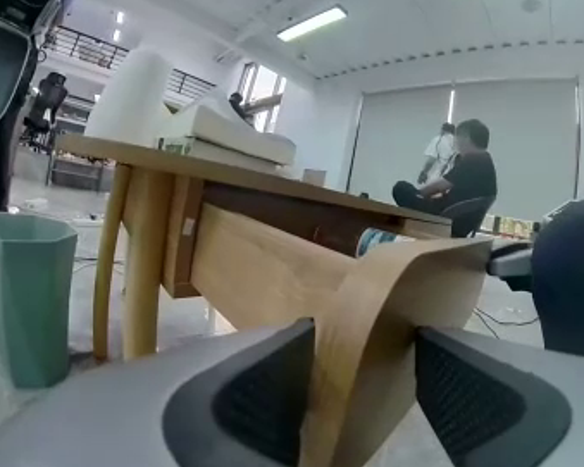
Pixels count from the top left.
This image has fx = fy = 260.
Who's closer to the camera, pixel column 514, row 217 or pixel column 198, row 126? pixel column 198, row 126
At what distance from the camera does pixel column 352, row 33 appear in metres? approx. 3.04 meters
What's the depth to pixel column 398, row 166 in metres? approx. 3.76 meters
